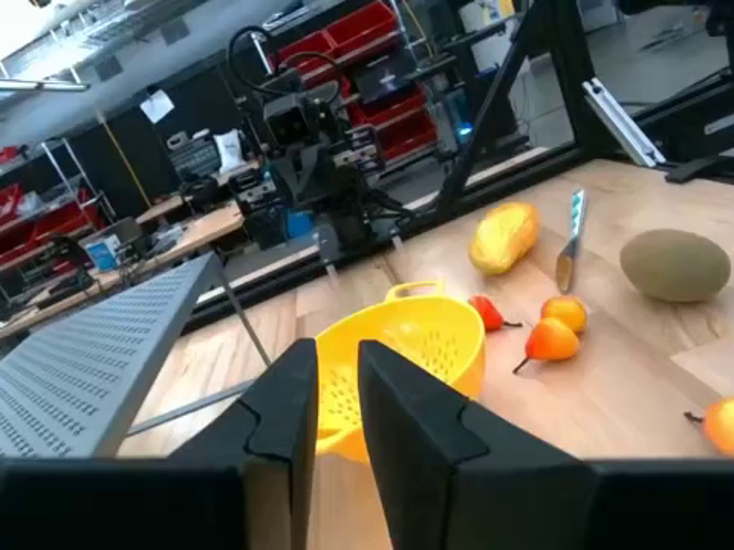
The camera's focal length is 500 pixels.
Query: Viewed from the camera, which direction does the olive-green oval fruit at [676, 266] move if it trades places with the yellow colander: left or right?
Result: left
Query: Which edge should a side-to-side scan start from, right or left, if the yellow colander is meant to come after the olive-green oval fruit at [676, 266]?
Result: right
